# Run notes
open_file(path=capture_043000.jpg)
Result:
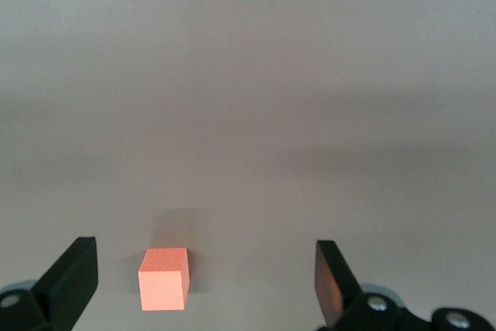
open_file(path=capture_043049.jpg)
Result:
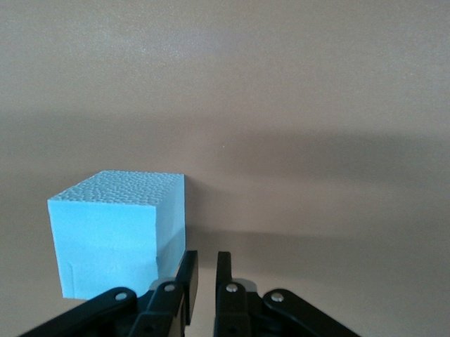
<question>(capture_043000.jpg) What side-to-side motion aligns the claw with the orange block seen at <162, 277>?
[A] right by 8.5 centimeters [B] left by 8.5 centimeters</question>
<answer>B</answer>
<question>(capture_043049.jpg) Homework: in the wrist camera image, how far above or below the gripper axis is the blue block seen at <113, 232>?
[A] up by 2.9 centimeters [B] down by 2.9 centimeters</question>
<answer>A</answer>
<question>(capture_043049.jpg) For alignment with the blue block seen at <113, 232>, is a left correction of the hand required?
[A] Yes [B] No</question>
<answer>A</answer>
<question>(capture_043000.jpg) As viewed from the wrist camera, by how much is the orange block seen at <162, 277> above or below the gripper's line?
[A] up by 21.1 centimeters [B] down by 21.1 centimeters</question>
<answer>B</answer>
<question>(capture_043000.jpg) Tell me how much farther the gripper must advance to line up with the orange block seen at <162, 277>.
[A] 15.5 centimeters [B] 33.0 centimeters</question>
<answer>B</answer>
